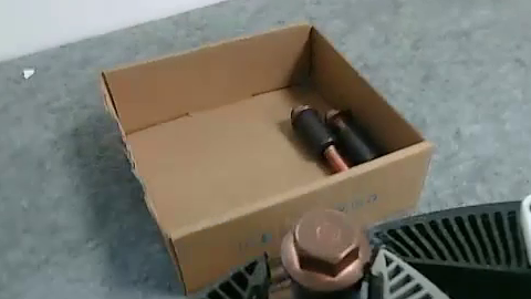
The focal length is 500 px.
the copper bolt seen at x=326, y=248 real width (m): 0.019
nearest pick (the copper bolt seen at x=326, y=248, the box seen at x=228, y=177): copper bolt
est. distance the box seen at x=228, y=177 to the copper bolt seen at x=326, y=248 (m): 0.210
